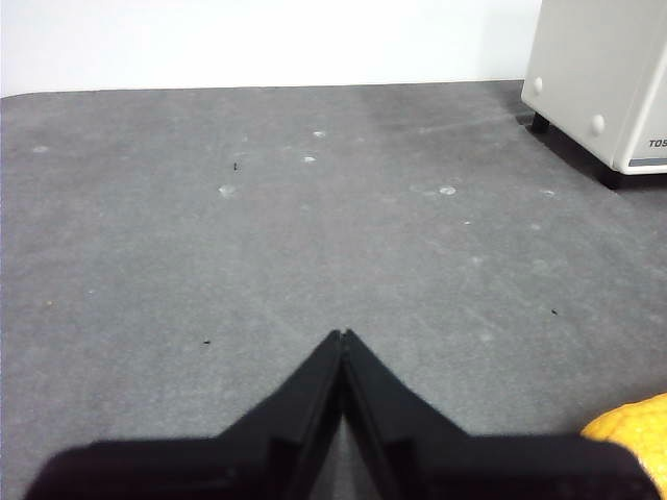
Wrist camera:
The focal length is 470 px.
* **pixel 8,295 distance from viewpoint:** 31 centimetres
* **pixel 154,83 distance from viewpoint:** 69 centimetres
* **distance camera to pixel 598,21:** 42 centimetres
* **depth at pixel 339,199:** 42 centimetres
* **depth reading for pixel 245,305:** 31 centimetres
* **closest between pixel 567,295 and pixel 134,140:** pixel 567,295
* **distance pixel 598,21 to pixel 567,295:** 27 centimetres
